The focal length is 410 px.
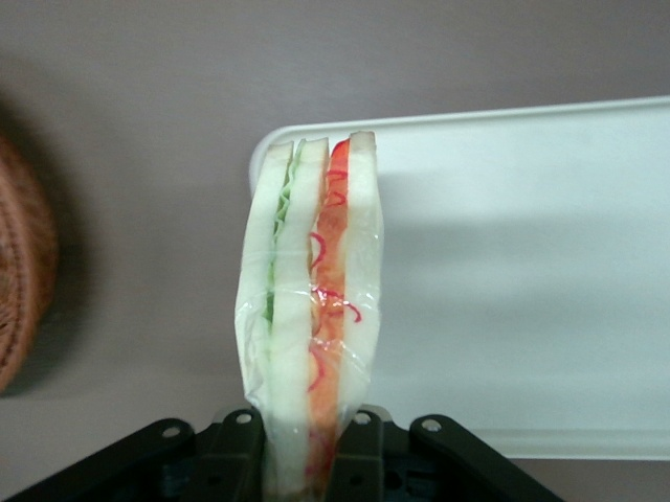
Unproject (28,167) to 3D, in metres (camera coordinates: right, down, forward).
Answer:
(-0.242, -0.069, 0.316)

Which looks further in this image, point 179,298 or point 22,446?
point 22,446

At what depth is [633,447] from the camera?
31.9 cm

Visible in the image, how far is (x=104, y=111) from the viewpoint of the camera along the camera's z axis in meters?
0.300

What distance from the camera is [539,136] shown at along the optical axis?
27.2cm

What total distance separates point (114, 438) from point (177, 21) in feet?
1.173

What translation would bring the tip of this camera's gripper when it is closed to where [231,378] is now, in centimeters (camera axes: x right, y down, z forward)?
(-7.8, 5.1, 18.1)

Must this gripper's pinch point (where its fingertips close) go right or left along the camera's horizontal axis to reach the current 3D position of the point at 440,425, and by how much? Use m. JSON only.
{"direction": "right", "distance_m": 0.040}

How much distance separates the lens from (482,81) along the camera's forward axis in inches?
10.56

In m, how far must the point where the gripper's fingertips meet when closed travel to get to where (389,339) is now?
0.165

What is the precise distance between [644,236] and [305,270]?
270 millimetres

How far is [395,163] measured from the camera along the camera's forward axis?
0.940 feet

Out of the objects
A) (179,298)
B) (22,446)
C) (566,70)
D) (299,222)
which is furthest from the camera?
(22,446)

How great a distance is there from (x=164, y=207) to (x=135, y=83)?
91mm

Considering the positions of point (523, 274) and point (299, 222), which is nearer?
point (299, 222)

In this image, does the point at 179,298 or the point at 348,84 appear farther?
the point at 179,298

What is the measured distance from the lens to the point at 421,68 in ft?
0.888

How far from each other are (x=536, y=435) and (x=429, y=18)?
1.059 ft

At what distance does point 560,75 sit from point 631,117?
54mm

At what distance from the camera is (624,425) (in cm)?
31.6

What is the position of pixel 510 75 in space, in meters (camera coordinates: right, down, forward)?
(0.113, -0.119, 0.265)

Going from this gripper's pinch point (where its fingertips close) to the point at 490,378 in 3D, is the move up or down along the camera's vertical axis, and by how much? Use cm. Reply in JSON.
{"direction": "down", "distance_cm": 4.3}

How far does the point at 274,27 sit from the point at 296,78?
36 mm

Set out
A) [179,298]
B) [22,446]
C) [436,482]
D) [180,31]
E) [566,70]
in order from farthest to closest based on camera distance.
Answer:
1. [22,446]
2. [179,298]
3. [180,31]
4. [566,70]
5. [436,482]

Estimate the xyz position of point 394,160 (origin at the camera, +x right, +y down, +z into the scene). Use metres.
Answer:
(0.040, -0.068, 0.286)

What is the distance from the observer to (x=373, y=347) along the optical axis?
0.406ft

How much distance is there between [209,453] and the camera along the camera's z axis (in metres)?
0.097
